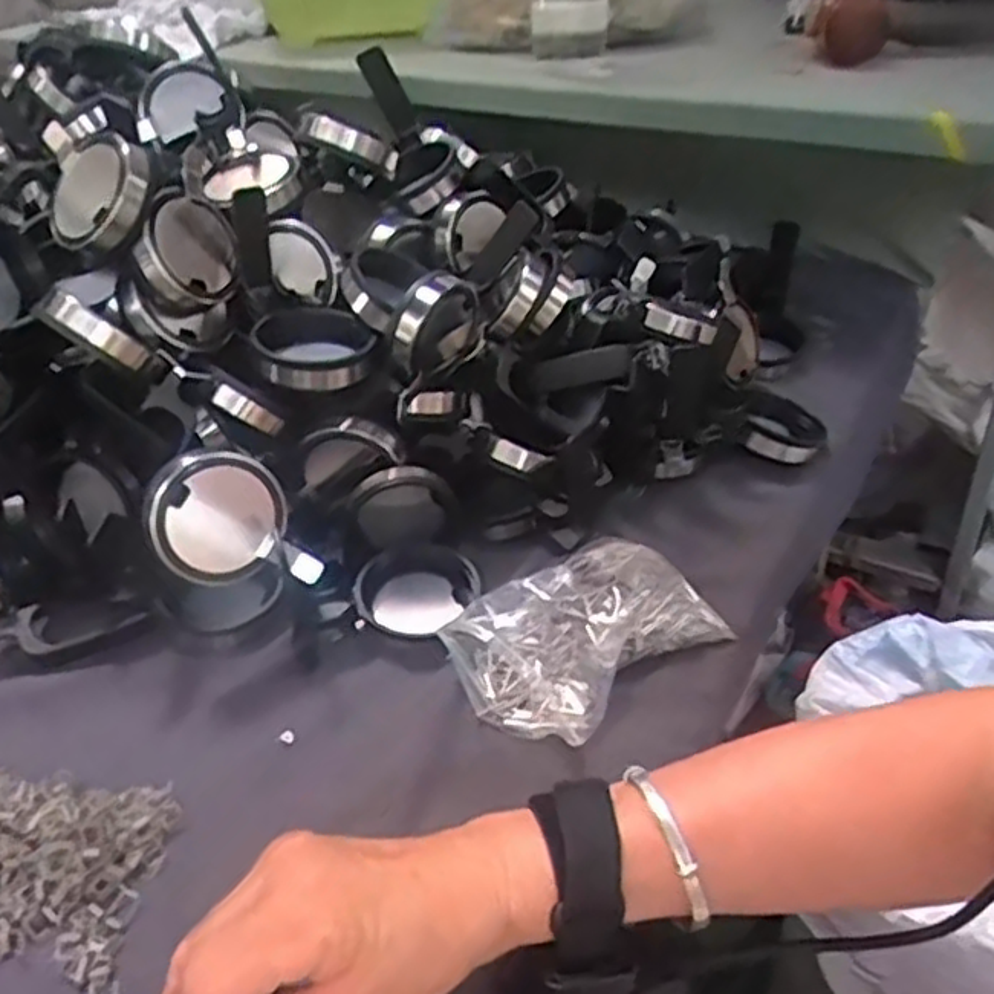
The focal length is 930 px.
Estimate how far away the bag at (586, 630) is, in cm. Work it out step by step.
Opposite edges: (474, 712), (677, 570)
Actual span ~ 13.6 cm
Span in the image = sqrt((677 - 474)**2 + (712 - 570)**2) = 248 px
Depth = focal length * actual span / span in the image = 930 * 13.6 / 248 = 51.0 cm
